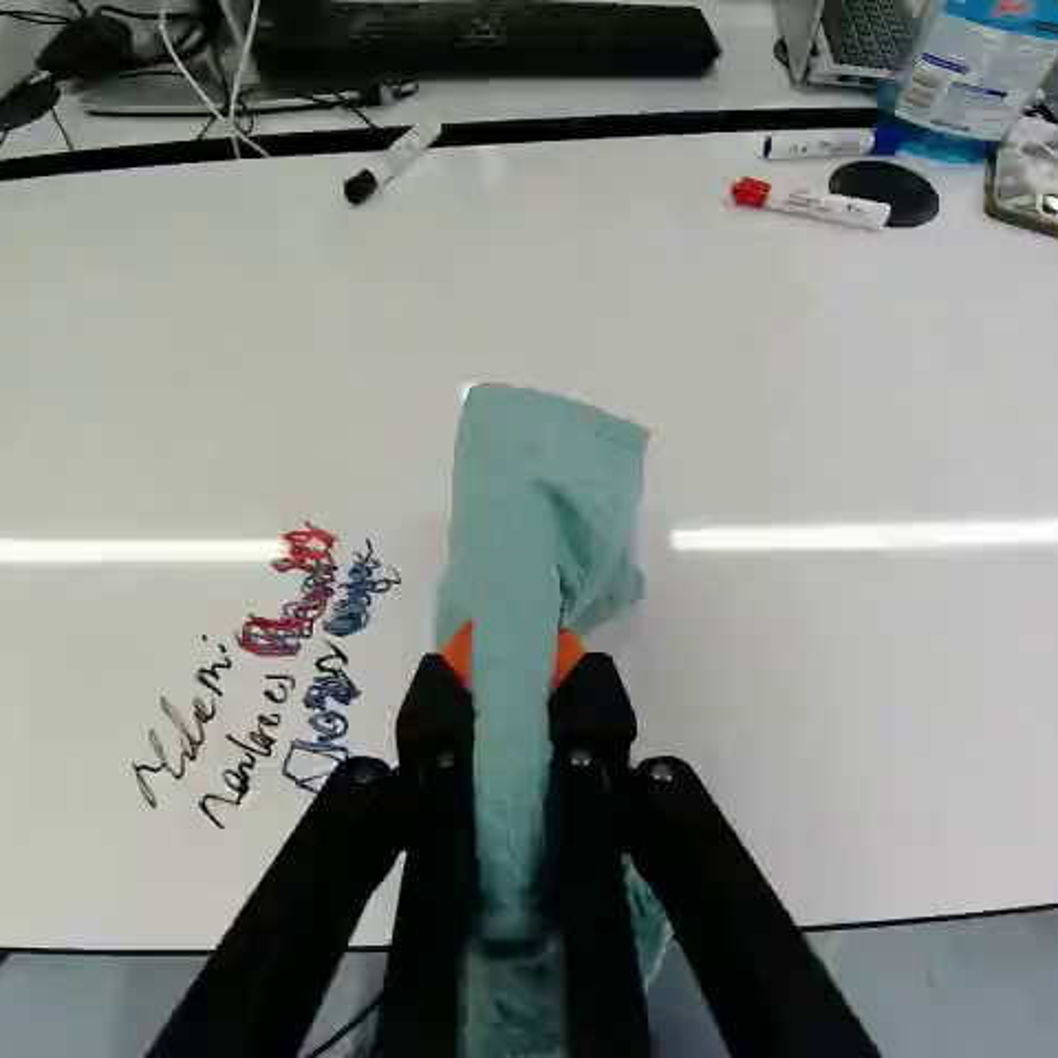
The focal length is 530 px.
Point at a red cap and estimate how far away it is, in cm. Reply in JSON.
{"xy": [750, 192], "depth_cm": 42.5}
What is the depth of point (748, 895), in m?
0.10
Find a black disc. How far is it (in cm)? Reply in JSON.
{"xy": [882, 181], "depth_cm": 43.8}
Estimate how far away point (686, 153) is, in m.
0.46
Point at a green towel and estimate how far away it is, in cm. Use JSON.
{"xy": [545, 497], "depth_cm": 14.5}
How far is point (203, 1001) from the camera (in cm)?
8.1
